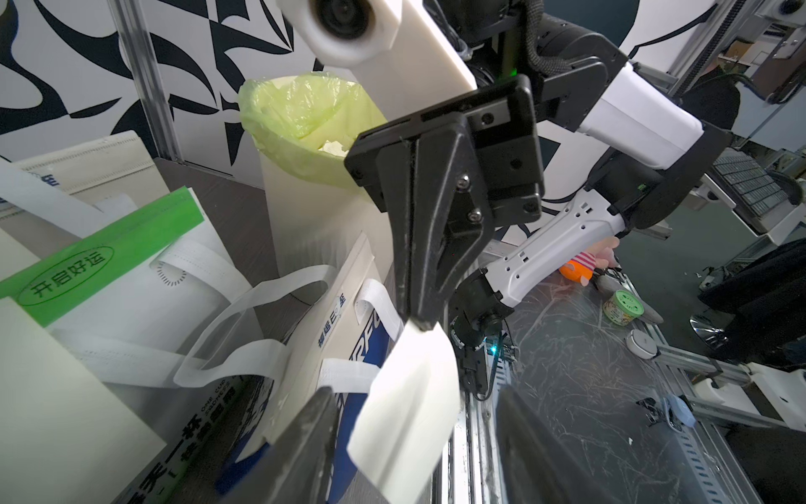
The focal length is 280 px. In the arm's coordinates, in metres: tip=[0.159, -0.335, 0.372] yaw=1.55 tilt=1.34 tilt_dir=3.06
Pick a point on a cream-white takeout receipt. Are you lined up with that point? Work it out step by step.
Cream-white takeout receipt: pixel (405, 406)
Going straight down, the gripper lands at: (409, 404)
Error right in the picture ≈ -0.001 m
Error up in the picture ≈ 0.000 m
Picture right, in the arm's axes = (cos(yaw), sin(yaw)) = (cos(1.55), sin(1.55)) = (0.021, 1.000)
Picture up, in the arm's axes = (-sin(yaw), cos(yaw)) = (-1.000, 0.021)
Move = error right × picture right + error up × picture up = -0.001 × (0.021, 1.000) + 0.000 × (-1.000, 0.021) = (0.000, -0.001) m
Goal = tip + move = (0.159, -0.335) + (0.000, -0.001) = (0.159, -0.336) m
Length of the move = √(0.000² + (-0.001)²) = 0.001 m
Lined up (within 0.02 m)? 0.001 < 0.02, so yes
